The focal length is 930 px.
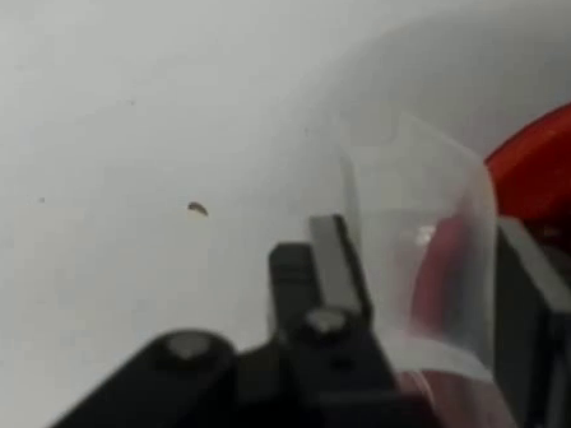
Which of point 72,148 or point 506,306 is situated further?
point 72,148

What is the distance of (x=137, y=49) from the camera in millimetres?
303

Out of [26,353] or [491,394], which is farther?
[26,353]

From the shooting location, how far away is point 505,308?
16.2 centimetres

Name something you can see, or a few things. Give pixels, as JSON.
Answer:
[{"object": "see-through strip", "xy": [397, 191]}]

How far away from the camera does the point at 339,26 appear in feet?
1.033

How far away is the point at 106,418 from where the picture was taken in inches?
4.18

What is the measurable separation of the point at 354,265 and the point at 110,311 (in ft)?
0.549

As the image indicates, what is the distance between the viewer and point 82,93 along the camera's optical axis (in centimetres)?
30.0

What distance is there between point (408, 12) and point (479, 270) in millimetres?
174

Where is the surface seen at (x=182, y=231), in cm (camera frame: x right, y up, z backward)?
(-3.4, -0.6, -30.6)

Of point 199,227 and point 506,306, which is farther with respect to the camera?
point 199,227

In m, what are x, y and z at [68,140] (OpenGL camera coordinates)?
(-0.071, 0.024, -0.299)

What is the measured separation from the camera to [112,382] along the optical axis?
11.4 cm

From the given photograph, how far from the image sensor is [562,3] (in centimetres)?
32.9

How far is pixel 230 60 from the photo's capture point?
30.8cm

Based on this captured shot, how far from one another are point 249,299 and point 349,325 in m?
0.181
